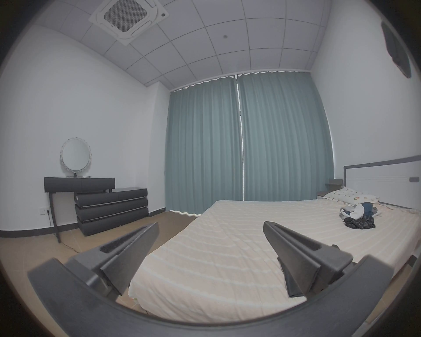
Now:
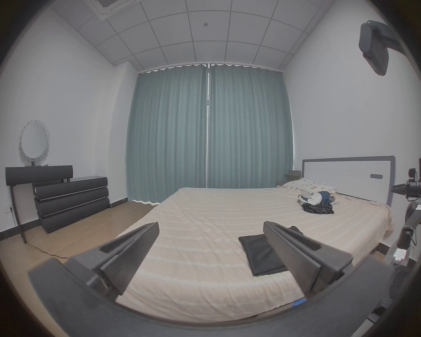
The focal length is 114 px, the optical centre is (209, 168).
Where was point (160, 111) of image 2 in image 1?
[195, 126]
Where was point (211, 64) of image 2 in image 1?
[238, 75]
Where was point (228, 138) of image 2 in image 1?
[264, 148]
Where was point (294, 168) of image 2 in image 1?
[335, 176]
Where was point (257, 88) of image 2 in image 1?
[288, 92]
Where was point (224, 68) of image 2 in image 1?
[251, 76]
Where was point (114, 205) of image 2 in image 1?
[152, 214]
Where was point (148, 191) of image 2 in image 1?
[185, 202]
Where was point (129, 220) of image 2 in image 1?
[167, 229]
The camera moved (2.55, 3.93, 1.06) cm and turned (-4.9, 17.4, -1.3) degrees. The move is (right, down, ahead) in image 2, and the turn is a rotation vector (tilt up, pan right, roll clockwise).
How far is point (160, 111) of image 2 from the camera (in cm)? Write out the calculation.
Match in image 1: (195, 126)
Lens distortion: too large to triangulate
Depth: about 193.9 cm
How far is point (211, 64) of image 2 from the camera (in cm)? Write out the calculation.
Match in image 1: (238, 75)
Lens distortion: too large to triangulate
Depth: about 187.9 cm
